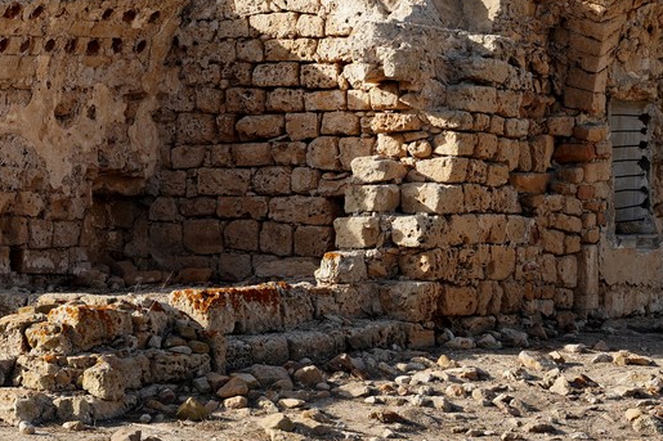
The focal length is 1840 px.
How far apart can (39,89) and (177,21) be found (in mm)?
1332

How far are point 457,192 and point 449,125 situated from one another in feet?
1.40

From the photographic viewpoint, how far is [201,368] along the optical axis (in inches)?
386

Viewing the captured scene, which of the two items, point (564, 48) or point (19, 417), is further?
point (564, 48)

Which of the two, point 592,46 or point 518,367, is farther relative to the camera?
point 592,46

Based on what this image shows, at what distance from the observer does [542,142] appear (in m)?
12.8

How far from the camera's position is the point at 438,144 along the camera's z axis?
11.8 metres

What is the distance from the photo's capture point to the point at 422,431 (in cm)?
938

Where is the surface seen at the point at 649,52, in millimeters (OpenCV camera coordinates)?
(2366, -1262, 14029)

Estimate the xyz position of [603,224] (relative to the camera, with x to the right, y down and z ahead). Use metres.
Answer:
(1.93, 0.03, 13.40)

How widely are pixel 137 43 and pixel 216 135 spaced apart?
0.83 m

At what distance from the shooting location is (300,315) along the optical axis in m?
10.9

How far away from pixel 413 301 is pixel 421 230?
0.45m

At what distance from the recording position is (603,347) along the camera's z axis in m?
12.0

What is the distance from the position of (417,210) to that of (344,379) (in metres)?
1.83

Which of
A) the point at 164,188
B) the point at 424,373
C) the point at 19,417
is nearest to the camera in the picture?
the point at 19,417

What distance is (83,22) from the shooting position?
11.9m

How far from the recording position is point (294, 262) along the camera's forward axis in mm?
12190

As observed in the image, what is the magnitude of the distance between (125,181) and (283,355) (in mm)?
2784

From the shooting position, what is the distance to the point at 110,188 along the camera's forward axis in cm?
1258

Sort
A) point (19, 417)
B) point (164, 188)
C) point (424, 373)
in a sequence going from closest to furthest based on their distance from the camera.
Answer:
point (19, 417)
point (424, 373)
point (164, 188)

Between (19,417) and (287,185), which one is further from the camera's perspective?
(287,185)

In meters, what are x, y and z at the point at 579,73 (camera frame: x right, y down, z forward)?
(1.74, -1.04, 13.18)
